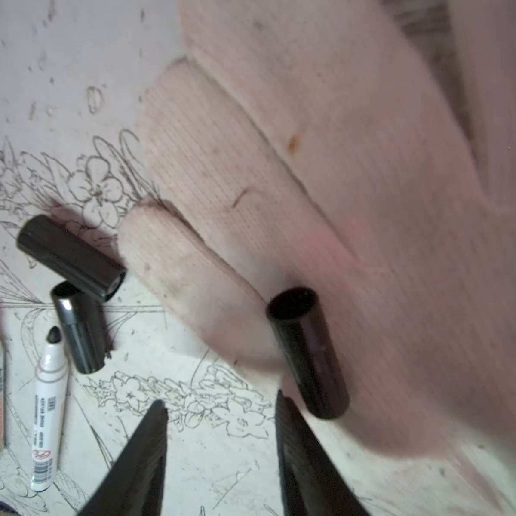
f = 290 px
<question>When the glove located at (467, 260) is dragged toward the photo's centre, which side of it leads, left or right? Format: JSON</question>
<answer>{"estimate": "left"}</answer>
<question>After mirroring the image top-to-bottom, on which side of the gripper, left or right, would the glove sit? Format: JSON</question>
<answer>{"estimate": "right"}</answer>
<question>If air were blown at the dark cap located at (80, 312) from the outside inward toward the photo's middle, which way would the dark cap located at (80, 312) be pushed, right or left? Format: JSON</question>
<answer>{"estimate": "right"}</answer>
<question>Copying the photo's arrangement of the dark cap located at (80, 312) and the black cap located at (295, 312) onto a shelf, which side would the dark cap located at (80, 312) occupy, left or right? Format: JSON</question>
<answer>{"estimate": "left"}</answer>
